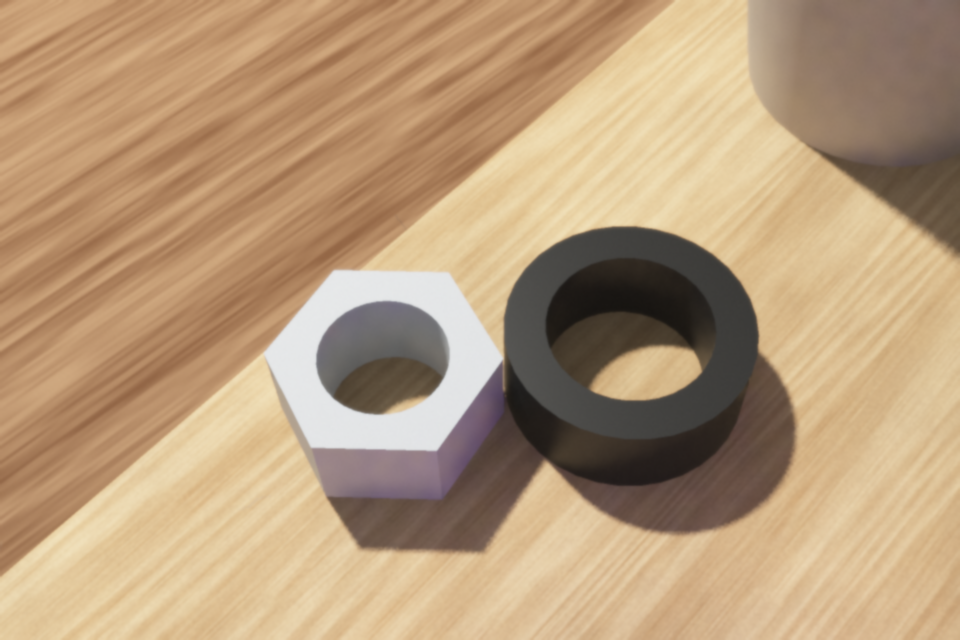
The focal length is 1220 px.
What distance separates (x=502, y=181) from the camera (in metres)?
0.274

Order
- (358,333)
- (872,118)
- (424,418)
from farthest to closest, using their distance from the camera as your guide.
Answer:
1. (872,118)
2. (358,333)
3. (424,418)

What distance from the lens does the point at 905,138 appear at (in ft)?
0.865

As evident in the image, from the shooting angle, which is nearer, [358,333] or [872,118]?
[358,333]

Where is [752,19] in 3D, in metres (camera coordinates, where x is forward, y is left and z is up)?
(0.271, -0.061, 0.067)

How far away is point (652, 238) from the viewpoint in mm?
241

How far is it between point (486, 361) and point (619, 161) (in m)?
0.075

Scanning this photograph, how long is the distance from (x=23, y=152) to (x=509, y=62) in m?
0.116

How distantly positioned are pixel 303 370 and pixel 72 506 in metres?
0.053

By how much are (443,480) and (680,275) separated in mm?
60

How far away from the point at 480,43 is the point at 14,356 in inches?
5.15

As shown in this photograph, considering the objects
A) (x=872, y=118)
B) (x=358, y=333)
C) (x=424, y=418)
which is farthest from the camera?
(x=872, y=118)

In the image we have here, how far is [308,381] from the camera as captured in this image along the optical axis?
22.3cm

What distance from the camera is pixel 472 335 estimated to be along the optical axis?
0.228m

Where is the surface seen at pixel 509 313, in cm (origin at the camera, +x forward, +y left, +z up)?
(23.2, -0.6, 0.1)

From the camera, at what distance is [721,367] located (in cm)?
22.4

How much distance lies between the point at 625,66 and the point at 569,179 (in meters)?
0.038

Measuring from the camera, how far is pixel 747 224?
0.873ft

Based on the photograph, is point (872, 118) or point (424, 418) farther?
point (872, 118)

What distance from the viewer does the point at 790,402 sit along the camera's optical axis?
9.51 inches

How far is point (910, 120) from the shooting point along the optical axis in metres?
0.257

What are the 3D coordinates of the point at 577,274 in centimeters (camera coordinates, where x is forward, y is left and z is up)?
(23.8, -1.9, 0.9)
